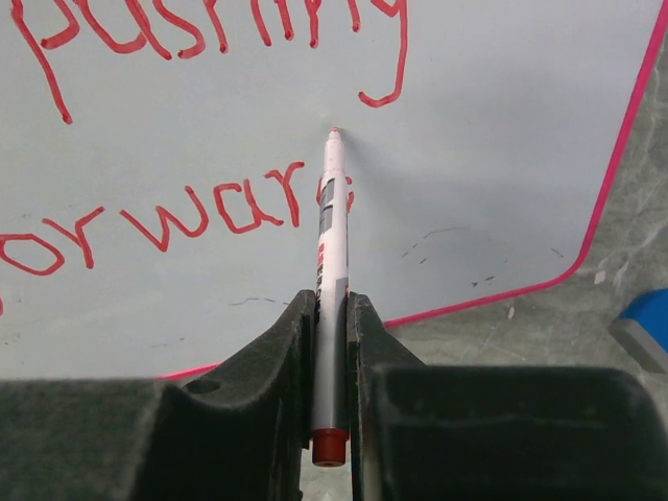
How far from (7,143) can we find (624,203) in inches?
15.16

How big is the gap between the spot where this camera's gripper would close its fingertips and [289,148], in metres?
0.074

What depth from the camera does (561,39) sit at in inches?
6.62

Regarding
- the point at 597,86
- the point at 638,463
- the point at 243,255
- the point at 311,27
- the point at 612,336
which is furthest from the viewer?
the point at 612,336

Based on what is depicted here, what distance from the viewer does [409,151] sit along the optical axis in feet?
0.653

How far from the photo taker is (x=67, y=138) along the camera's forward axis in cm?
17.3

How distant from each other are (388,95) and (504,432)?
0.163m

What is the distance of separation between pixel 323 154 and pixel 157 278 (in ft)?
0.349

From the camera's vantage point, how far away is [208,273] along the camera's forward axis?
0.764ft

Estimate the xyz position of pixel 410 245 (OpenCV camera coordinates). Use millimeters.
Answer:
(42, -3, 245)

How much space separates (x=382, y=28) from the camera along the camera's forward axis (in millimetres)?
158

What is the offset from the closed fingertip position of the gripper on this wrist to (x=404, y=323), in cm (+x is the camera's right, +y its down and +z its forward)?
(4.5, 2.9, 14.5)

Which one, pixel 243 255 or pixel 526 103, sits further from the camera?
pixel 243 255

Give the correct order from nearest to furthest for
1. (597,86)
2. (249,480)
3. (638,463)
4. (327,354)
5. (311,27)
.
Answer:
1. (638,463)
2. (249,480)
3. (327,354)
4. (311,27)
5. (597,86)

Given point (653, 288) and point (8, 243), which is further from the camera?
point (653, 288)

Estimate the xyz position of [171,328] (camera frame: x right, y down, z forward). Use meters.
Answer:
(-0.091, 0.043, 0.257)

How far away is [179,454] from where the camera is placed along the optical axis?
0.043 m

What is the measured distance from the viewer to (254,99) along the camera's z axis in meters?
0.171

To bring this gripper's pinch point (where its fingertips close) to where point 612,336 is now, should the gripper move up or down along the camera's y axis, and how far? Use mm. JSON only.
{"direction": "down", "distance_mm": 45}

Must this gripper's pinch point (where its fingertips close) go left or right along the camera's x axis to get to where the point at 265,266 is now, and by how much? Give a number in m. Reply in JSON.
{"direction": "left", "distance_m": 0.036}

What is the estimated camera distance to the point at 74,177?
185 millimetres

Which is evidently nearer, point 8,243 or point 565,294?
point 8,243

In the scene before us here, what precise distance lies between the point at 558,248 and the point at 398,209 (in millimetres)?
121

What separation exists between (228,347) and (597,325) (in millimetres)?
262

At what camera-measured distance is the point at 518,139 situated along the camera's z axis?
0.670 ft

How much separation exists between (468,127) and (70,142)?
0.160 meters

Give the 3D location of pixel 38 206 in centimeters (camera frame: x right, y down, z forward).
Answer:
(-12.3, -1.8, 19.2)
